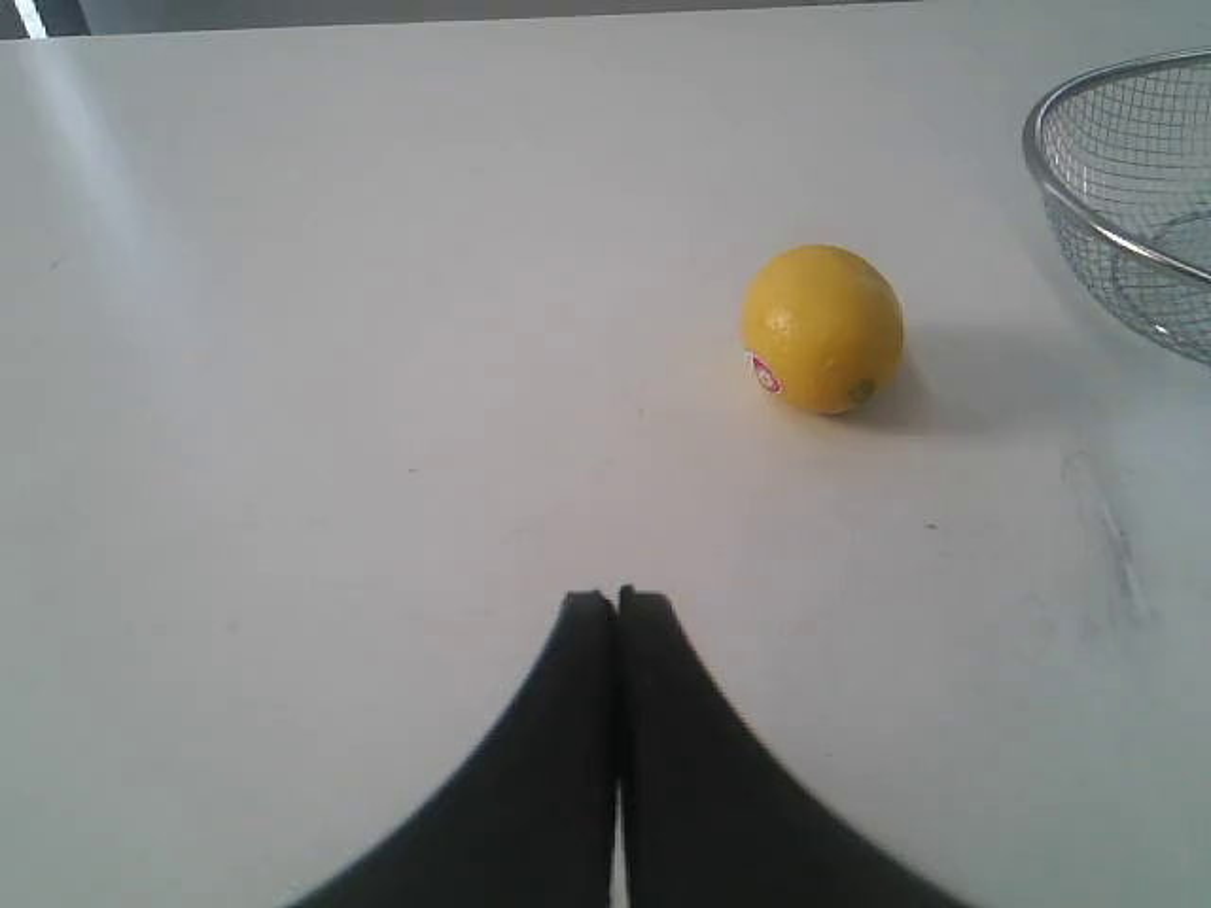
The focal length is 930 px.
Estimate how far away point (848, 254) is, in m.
0.331
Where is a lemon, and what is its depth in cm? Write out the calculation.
Position in the image: (824, 331)
Opposite edges: (823, 246), (823, 415)
Apparent size = 415 − 246 = 169 px
Physical size ≈ 5.9 cm
Distance from the camera = focal length × physical size ÷ apparent size = 930 × 5.9 ÷ 169 = 32.5 cm
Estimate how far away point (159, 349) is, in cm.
38.2
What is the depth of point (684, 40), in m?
0.641
